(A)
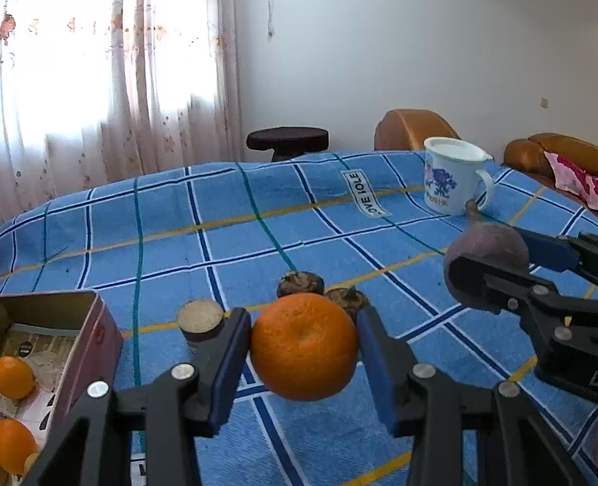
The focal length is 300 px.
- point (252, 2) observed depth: 1.9 meters
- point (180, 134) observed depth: 1.6 meters
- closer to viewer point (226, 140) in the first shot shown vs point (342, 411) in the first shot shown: Point (342, 411) in the first shot shown
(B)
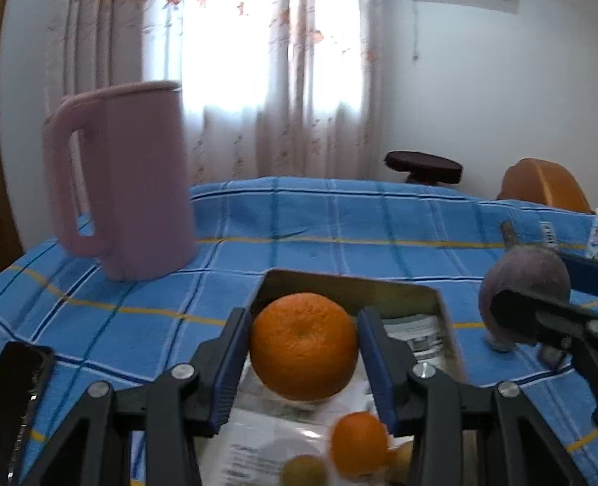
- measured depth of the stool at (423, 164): 1.9 meters
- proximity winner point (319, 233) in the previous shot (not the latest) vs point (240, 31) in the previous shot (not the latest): Point (319, 233) in the previous shot (not the latest)
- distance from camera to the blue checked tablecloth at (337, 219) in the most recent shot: 0.4 meters
